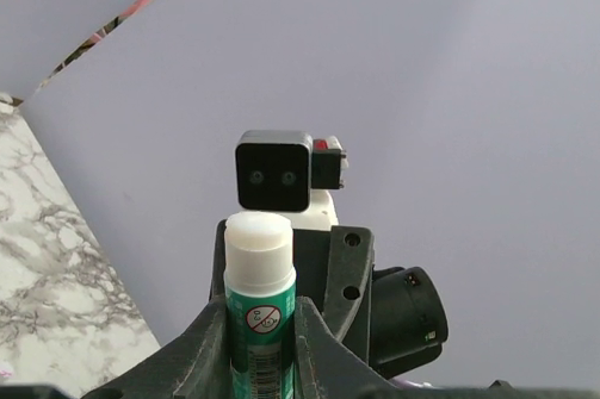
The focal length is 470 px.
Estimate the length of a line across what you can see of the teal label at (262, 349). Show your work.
True span ≈ 1.3 cm
Edge pixels: (230, 351), (292, 349)
Span in pixels = √((292 - 230)² + (351 - 349)²) = 62 px
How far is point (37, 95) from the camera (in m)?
0.869
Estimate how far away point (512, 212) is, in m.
0.732
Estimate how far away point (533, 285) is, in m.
0.732
